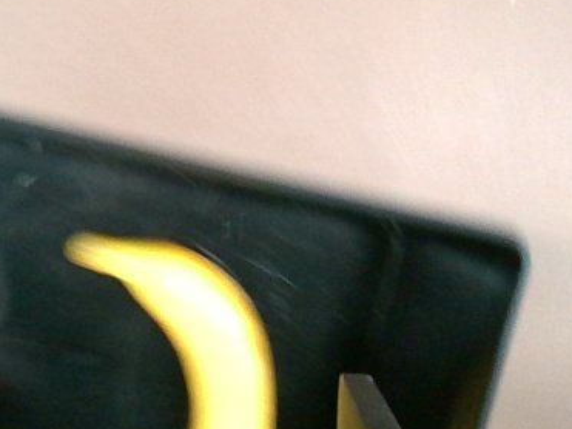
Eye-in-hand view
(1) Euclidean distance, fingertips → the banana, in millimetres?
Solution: 140 millimetres.
